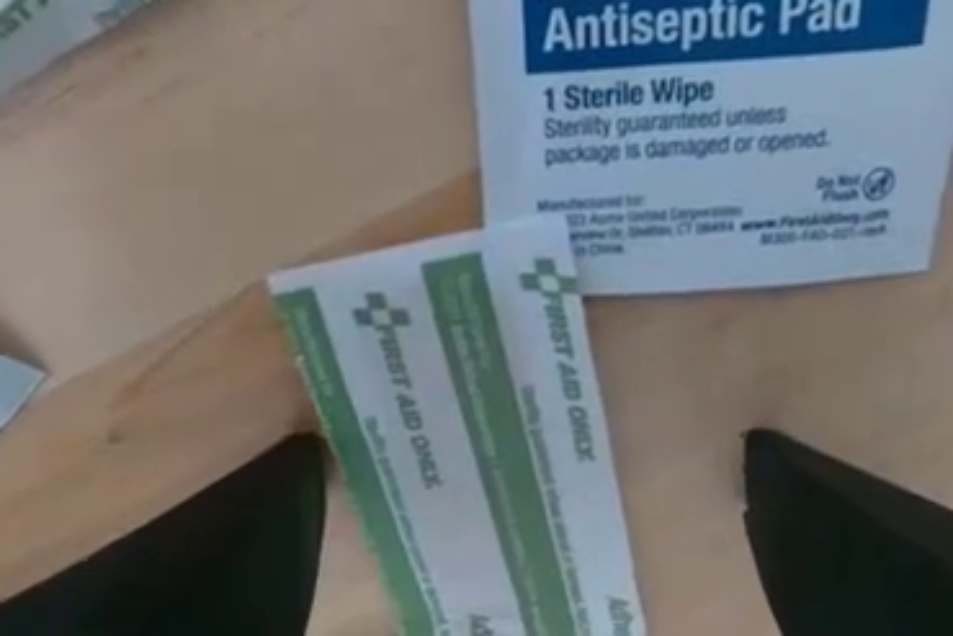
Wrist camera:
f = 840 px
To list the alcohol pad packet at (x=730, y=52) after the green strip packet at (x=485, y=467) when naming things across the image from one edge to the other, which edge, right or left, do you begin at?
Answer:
left
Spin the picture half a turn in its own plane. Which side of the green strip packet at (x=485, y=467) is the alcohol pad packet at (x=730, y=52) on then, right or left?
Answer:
left
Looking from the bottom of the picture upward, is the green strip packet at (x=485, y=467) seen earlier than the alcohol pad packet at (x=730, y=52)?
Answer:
yes
